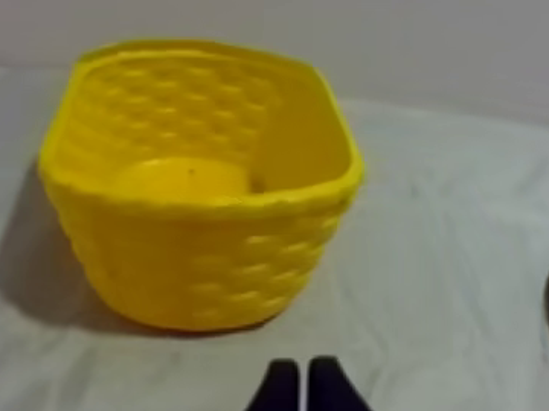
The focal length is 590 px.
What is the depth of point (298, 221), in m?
0.318
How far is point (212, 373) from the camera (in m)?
0.352
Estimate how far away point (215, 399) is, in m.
0.337
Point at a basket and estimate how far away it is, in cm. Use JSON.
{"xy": [200, 166], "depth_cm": 51.3}
